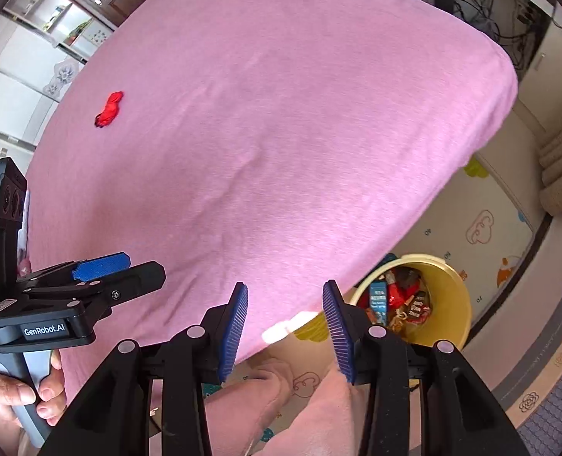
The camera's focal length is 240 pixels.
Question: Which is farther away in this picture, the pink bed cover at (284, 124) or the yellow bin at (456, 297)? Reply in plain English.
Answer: The yellow bin is the farther one.

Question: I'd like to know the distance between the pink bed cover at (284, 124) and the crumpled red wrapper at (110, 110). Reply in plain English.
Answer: About 483 millimeters, straight-line.

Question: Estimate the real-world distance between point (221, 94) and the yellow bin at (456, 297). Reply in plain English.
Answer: Around 615 millimeters, point to point.

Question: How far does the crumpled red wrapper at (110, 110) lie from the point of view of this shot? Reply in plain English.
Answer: The crumpled red wrapper at (110, 110) sits about 417 millimeters away.

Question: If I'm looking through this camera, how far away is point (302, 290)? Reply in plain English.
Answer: Close to 256 millimeters.

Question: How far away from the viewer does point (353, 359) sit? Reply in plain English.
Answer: It's roughly 70 millimeters from the lens.

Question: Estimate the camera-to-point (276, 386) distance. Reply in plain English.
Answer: 594 millimeters.

